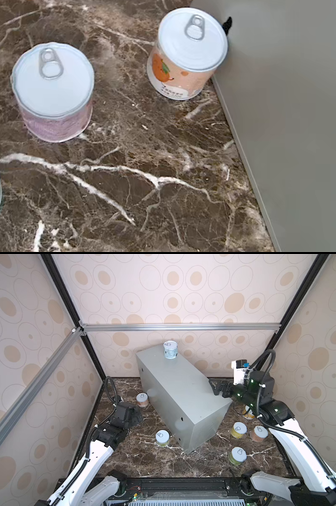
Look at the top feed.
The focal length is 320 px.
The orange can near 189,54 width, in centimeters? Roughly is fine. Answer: 7 centimeters
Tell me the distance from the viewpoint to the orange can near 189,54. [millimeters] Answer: 327 millimeters
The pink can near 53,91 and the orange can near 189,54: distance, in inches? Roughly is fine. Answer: 6 inches
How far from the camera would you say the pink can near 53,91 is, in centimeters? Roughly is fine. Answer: 29 centimeters
